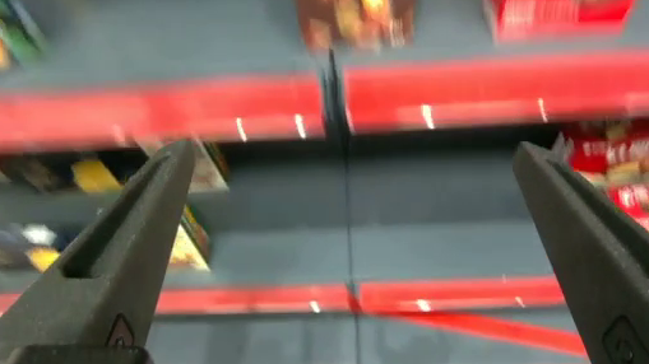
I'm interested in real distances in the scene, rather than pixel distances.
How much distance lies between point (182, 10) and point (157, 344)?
87.3cm

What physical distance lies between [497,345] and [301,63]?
862mm

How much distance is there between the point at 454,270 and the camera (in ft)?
2.21

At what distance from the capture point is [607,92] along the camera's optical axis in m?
0.34

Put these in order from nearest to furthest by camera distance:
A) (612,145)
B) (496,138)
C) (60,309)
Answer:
(60,309), (612,145), (496,138)

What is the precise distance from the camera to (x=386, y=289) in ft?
2.23

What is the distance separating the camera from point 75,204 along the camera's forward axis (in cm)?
81.0

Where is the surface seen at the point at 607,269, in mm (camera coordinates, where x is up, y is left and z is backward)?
(-17, -56, -85)

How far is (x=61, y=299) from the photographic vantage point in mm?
76

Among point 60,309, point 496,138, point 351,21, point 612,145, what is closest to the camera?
point 60,309

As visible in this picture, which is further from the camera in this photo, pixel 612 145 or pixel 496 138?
pixel 496 138

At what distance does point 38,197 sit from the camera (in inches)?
32.62

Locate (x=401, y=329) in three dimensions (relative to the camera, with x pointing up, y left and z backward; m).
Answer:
(-0.335, -0.178, -0.993)

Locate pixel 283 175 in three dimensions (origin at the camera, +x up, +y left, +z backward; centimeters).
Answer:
(1.5, 7.3, -80.7)

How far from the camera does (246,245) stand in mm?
735

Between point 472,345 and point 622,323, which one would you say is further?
point 472,345

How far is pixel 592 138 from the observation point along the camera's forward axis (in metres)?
0.67

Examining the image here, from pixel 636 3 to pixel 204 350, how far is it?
1.02 metres

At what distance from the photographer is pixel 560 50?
0.33 metres

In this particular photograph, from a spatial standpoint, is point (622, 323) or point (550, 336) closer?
point (622, 323)

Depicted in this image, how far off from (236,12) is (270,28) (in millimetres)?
47

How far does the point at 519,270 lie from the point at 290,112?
50.2cm

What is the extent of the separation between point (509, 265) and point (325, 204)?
1.028 feet
